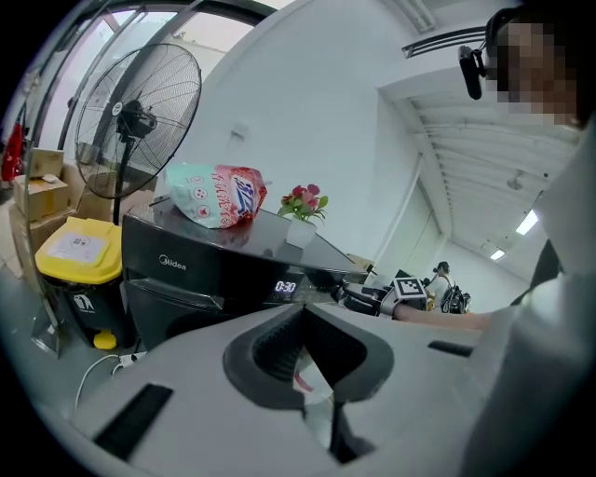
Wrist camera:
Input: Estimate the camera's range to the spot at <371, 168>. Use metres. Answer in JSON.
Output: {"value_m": 1.22}
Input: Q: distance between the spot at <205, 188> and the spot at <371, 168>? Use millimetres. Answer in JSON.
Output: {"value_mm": 1454}
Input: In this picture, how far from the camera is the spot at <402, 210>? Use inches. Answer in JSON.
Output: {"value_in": 66}
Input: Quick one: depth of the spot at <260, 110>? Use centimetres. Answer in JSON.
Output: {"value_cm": 70}
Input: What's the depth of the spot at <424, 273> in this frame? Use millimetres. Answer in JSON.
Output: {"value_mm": 3863}
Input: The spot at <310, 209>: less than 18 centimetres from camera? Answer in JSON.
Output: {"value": false}
